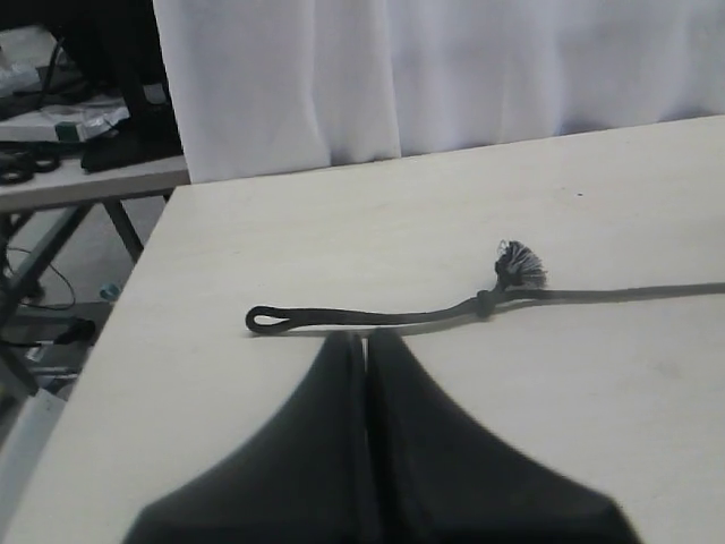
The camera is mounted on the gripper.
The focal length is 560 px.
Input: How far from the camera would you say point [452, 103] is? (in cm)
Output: 67.0
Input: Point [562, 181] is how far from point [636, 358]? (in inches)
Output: 10.6
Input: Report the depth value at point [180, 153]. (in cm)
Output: 80.2
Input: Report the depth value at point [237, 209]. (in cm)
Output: 63.2
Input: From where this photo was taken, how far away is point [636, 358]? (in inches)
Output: 14.4
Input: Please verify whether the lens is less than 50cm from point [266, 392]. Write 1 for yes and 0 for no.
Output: 1
